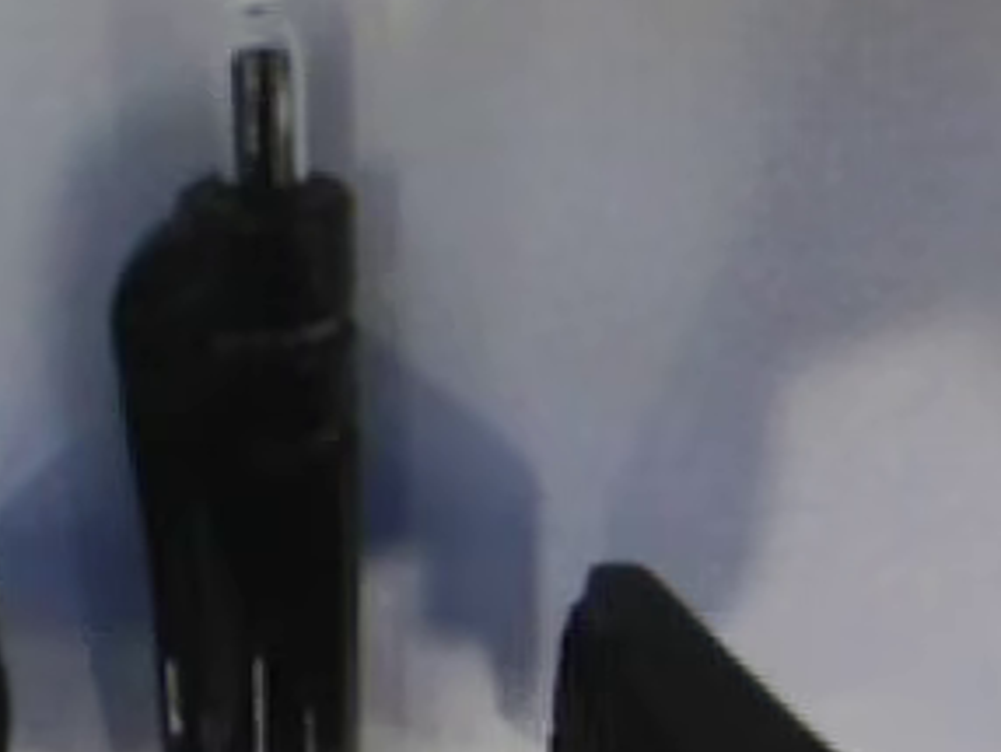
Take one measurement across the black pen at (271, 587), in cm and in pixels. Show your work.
True size ≈ 1.4 cm
Edges: (152, 592), (355, 585)
Apparent size = √((355 - 152)² + (592 - 585)²) = 203 px
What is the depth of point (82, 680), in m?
0.124
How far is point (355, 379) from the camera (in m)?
0.112
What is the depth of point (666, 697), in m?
0.097
